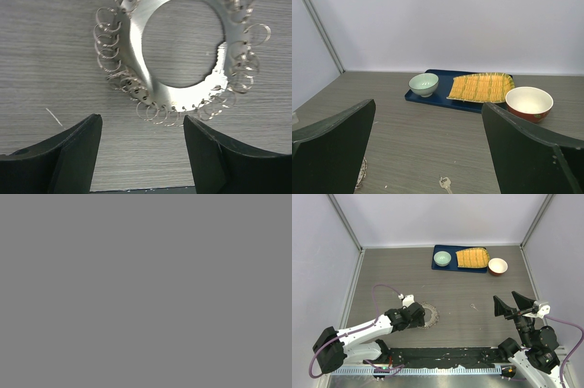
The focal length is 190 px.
Robot, is the key seen at (444, 185) under 0.2 meters from your finger tips? Format: JSON
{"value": false}
